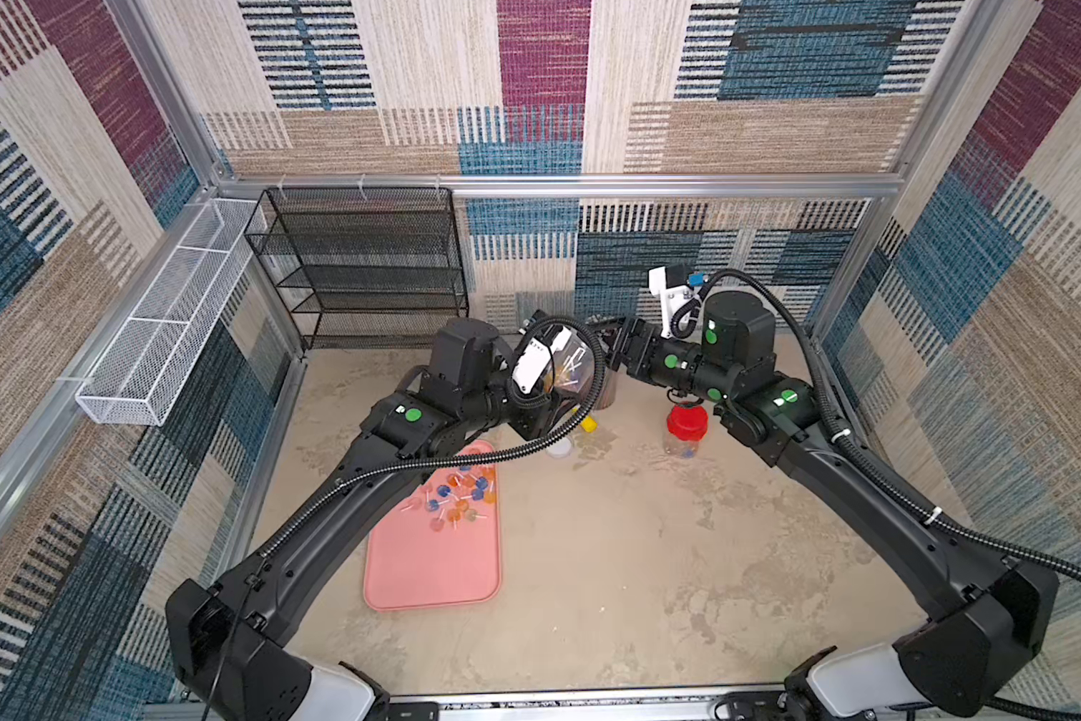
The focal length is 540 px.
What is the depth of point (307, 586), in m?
0.442
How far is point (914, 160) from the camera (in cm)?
92.5
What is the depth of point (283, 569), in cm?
43.2
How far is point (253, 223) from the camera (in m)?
0.884
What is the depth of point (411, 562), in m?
0.918
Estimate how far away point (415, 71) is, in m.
0.827
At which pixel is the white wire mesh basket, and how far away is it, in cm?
(134, 379), 71.4 cm
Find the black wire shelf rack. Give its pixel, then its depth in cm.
(343, 262), 110.6 cm
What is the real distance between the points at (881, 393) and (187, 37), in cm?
131.4
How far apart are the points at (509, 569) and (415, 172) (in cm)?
70.3
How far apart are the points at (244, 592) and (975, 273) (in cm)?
102.3
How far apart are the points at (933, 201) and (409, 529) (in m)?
1.040
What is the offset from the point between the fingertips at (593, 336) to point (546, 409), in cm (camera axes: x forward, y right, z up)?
-7.8, -6.2, -9.3
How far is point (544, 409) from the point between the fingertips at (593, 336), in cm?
13.8
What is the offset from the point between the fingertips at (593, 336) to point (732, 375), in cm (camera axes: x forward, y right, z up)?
-17.0, 12.2, -5.5
